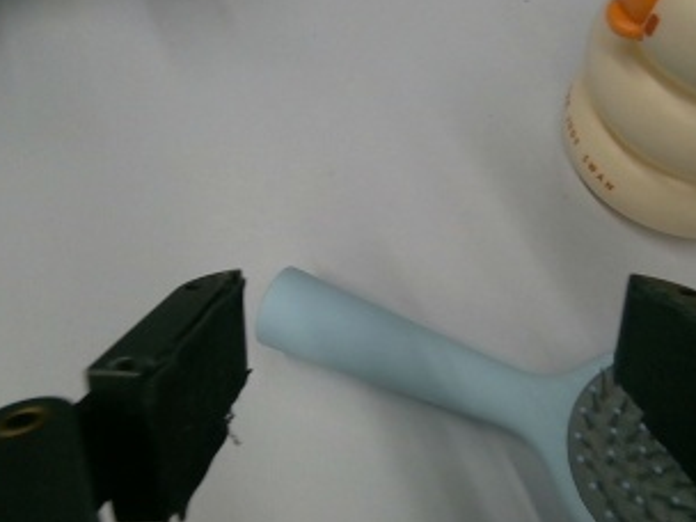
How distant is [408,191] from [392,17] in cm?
11.3

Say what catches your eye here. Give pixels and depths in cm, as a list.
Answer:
- pale blue plastic hairbrush (436, 360): 17.0 cm

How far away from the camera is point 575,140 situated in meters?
0.195

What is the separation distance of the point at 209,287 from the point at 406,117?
0.573 ft

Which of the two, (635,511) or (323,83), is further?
(323,83)

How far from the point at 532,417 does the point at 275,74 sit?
0.206 m

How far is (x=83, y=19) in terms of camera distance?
0.988 ft

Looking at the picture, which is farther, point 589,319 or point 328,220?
point 328,220

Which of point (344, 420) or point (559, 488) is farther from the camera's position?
point (344, 420)

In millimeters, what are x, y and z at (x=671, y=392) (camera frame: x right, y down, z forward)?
(53, 21, 77)

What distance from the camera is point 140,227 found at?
232mm

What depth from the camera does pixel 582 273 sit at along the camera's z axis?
0.193 m

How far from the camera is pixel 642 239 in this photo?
195mm

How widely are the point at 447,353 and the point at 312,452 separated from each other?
0.198 ft

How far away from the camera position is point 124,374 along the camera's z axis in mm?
65

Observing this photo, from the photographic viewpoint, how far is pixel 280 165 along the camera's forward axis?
0.236 m

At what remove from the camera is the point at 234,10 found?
0.945ft

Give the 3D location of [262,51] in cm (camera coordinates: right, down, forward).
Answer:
(-4.6, -11.3, 27.1)
